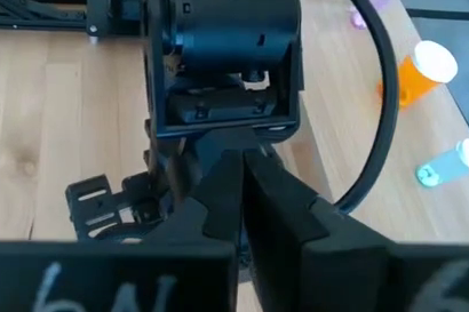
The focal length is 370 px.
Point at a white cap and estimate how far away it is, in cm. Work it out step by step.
Location: (435, 62)
Opposite edges: (417, 44), (451, 78)
Span in pixels = sqrt((451 - 417)^2 + (78 - 44)^2) = 48 px
Actual span: about 4.6 cm
Distance = focal length * actual span / span in pixels = 370 * 4.6 / 48 = 35.5 cm
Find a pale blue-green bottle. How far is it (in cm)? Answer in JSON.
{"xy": [468, 159], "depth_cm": 31.8}
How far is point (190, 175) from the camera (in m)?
0.183
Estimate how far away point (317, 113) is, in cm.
38.0
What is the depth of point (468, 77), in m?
1.953
